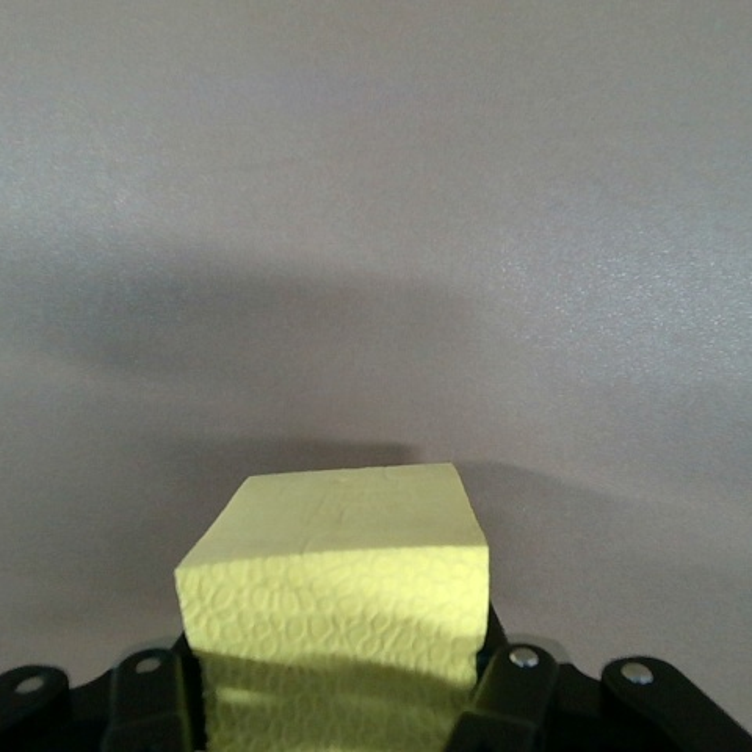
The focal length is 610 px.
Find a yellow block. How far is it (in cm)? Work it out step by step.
Location: (334, 588)
Edge pixels: (184, 620), (487, 605)
Apparent span = √((487 - 184)² + (620 - 605)²) = 303 px
True span ≈ 5.9 cm
Distance = focal length × true span / apparent span = 610 × 5.9 / 303 = 11.9 cm
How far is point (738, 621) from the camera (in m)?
0.201
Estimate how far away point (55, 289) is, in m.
0.202
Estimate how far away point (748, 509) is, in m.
0.196
